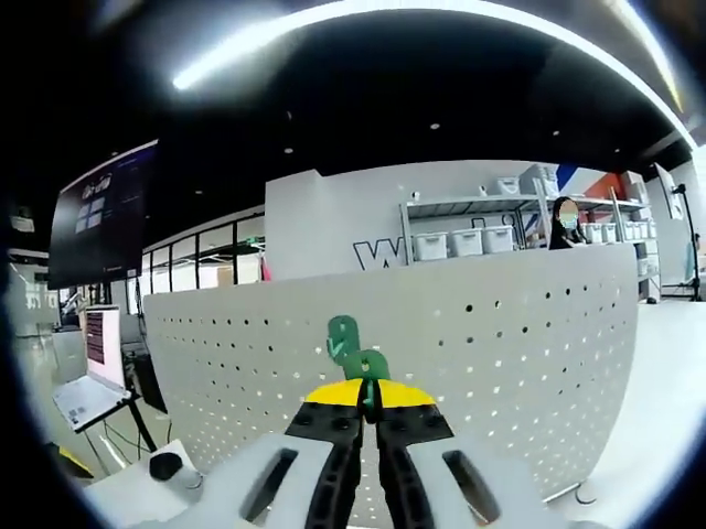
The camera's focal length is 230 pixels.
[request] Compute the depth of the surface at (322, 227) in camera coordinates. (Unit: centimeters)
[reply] It's roughly 270 centimeters from the lens.
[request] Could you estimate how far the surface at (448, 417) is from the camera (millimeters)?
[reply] Depth: 169 millimeters.
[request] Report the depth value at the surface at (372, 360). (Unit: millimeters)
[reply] The camera is 121 millimeters from the surface at (372, 360).
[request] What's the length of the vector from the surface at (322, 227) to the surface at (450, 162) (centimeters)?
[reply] 182 centimeters or so.
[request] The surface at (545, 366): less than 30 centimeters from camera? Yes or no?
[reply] yes
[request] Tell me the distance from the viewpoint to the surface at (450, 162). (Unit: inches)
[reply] It's about 104 inches away.
